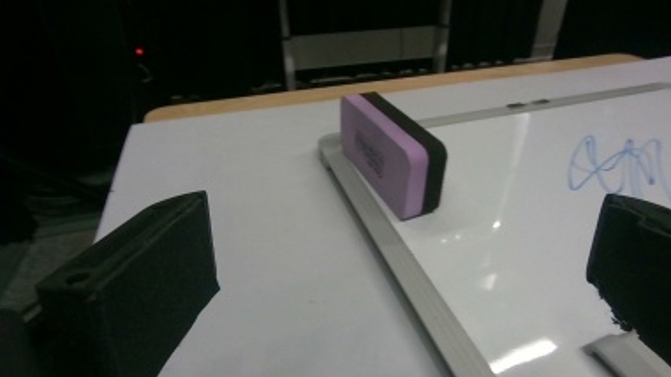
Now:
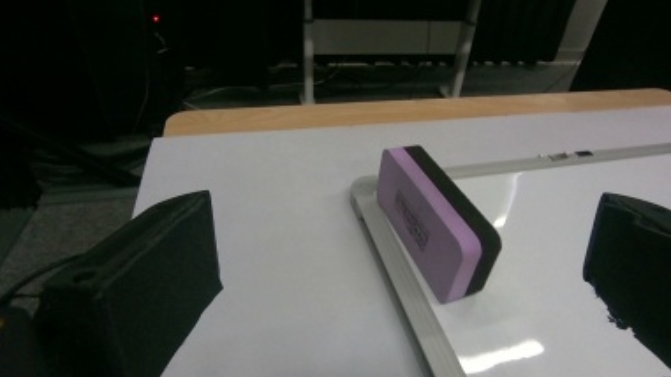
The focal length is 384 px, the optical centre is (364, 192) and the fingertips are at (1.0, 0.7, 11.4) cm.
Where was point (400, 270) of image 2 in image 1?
[364, 202]
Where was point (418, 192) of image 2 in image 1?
[371, 123]
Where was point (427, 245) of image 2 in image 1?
[383, 169]
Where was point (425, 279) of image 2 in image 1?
[386, 203]
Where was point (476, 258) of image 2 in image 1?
[424, 166]
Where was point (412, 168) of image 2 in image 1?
[366, 106]
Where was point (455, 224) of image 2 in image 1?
[402, 140]
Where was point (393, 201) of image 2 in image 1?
[353, 142]
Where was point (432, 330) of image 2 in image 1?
[392, 239]
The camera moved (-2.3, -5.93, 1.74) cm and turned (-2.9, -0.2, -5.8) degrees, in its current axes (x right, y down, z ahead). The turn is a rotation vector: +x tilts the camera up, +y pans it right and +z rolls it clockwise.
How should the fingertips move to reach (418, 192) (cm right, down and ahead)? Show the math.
Match in image 1: (371, 123)
Lens distortion: small
Without the rotation = (371, 123) rotated by (2.9, 0.2, 5.8) degrees = (380, 104)
Disparity in y = 104 - 192 = -88 px
Pixels from centre = 104 - 192 = -88 px
Depth = (focal length · move down - pixels from centre · move ahead) / disparity = (384 · (-5.93) - (-88) · 1.74) / (-88) = (-2277.12 - (-153.12)) / (-88) = -2124 / (-88) = 24.1 cm
Right of the camera = (x - centre x) · depth / focal length = (418 - 364) · 24.1 / 384 = 3.4 cm
Down from the camera = (y - centre y) · depth / focal length = (192 - 192) · 24.1 / 384 = 0.0 cm
Offset = (right, down, depth) - fingertips = (3.4, 0.0, 24.1) - (1.0, 0.7, 11.4) = (2.4, -0.7, 12.7) cm
Would the fingertips close on that exact spot? no
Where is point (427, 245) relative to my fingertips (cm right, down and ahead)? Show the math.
Match in image 1: (383, 169)
Lens distortion: small
Without the rotation = (383, 169) rotated by (2.9, 0.2, 5.8) degrees = (388, 152)
Disparity in y = 152 - 245 = -93 px
Pixels from centre = 152 - 192 = -40 px
Depth = (focal length · move down - pixels from centre · move ahead) / disparity = (384 · (-5.93) - (-40) · 1.74) / (-93) = (-2277.12 - (-69.6)) / (-93) = -2207.52 / (-93) = 23.7 cm
Right of the camera = (x - centre x) · depth / focal length = (427 - 364) · 23.7 / 384 = 3.9 cm
Down from the camera = (y - centre y) · depth / focal length = (245 - 192) · 23.7 / 384 = 3.3 cm
Offset = (right, down, depth) - fingertips = (3.9, 3.3, 23.7) - (1.0, 0.7, 11.4) = (2.9, 2.6, 12.3) cm
Would the fingertips close on that exact spot? no
